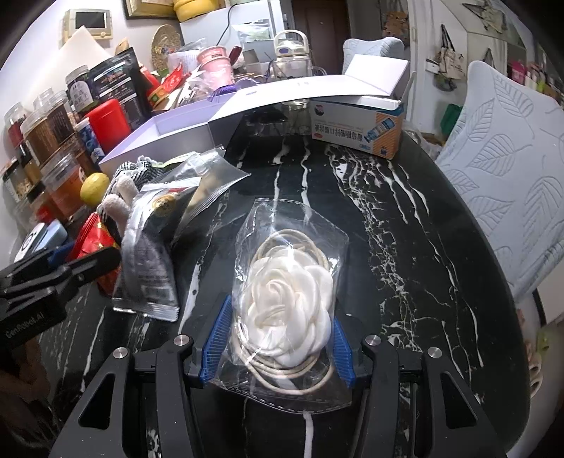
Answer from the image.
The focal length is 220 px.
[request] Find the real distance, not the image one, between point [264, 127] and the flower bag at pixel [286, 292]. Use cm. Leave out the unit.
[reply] 32.7
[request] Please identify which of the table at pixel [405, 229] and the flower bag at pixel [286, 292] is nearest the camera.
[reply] flower bag
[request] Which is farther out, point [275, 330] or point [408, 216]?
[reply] point [408, 216]
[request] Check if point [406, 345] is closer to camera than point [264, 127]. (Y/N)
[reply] Y
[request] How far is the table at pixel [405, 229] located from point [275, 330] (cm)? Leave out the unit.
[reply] 13.6
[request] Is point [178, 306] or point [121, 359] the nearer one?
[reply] point [121, 359]
